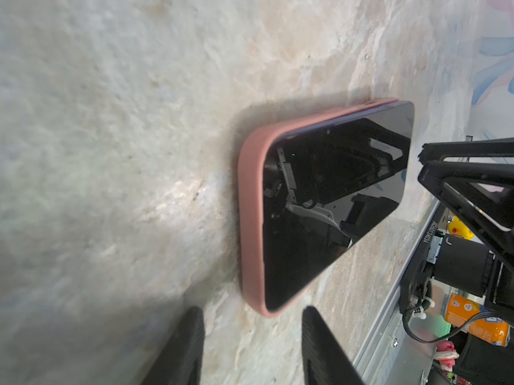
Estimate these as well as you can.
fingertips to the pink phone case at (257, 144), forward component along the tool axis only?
About 2.3 centimetres along the axis.

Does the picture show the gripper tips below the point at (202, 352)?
No.

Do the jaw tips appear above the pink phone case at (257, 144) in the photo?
No.

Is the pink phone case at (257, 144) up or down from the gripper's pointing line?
The gripper should go up.

